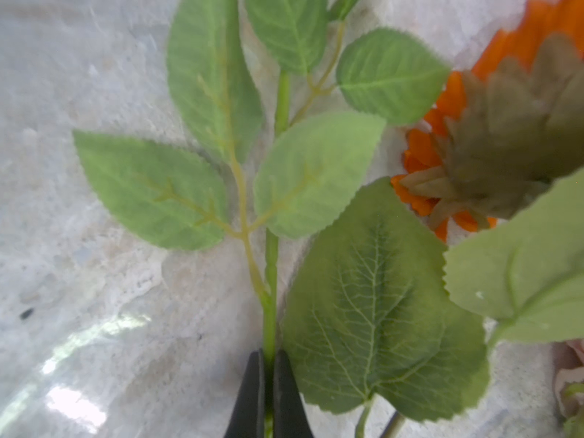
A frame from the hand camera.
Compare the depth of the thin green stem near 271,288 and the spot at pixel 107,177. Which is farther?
thin green stem near 271,288

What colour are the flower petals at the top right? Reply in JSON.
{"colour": "orange"}

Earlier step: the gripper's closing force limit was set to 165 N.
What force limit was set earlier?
165 N

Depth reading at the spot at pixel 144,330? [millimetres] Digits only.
83

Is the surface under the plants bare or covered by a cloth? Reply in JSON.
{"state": "bare"}

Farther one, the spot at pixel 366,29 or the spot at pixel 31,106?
spot at pixel 366,29

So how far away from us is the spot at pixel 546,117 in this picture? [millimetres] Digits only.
96

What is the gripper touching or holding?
The dark gripper tips are at a green leafy stem, apparently gripping it.

